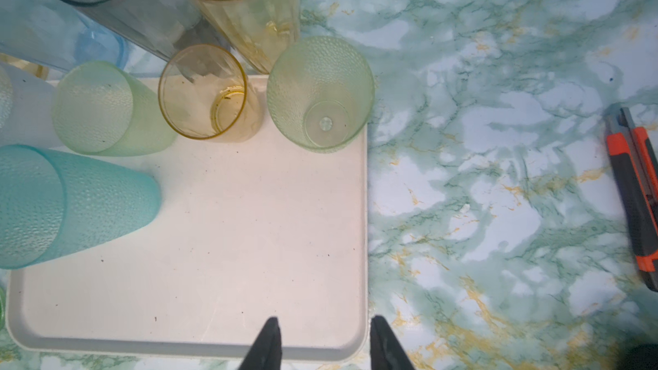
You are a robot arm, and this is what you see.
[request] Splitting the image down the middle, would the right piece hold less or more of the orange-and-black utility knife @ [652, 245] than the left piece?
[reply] more
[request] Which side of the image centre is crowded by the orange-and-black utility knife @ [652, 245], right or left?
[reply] right
